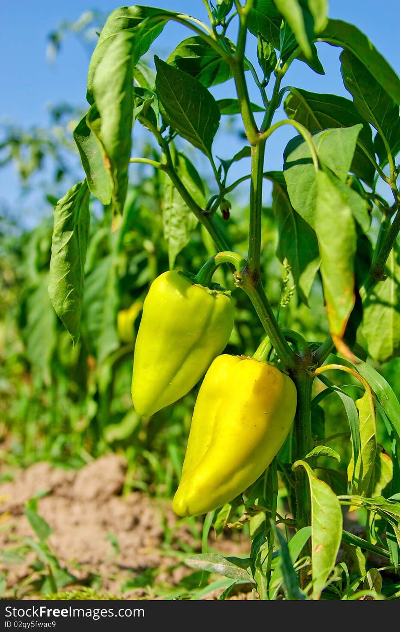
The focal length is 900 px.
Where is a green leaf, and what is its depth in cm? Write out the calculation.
Pixel: (116, 112)
Edges: (116, 36), (116, 213)
Span in pixels = 213 − 36 = 177 px
Real span ≈ 9.5 cm
Depth = focal length × real span ÷ span in pixels = 900 × 9.5 ÷ 177 = 48.3 cm
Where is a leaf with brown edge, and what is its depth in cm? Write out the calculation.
Pixel: (336, 256)
Edges: (325, 173), (346, 356)
Span in pixels = √((346 − 325)² + (356 − 173)²) = 184 px
Real span ≈ 9.6 cm
Depth = focal length × real span ÷ span in pixels = 900 × 9.6 ÷ 184 = 47.0 cm
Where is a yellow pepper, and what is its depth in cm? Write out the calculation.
Pixel: (233, 432)
Edges: (192, 515), (267, 363)
Span in pixels = √((267 − 192)² + (515 − 363)²) = 169 px
Real span ≈ 10.7 cm
Depth = focal length × real span ÷ span in pixels = 900 × 10.7 ÷ 169 = 57.0 cm
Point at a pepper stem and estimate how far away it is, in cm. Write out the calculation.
Pixel: (215, 264)
Edges: (193, 279), (241, 254)
Span in pixels = √((241 − 193)² + (279 − 254)²) = 54 px
Real span ≈ 3.6 cm
Depth = focal length × real span ÷ span in pixels = 900 × 3.6 ÷ 54 = 60.0 cm
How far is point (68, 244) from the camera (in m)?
0.600
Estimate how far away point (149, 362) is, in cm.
59.1
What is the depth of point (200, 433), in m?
0.591
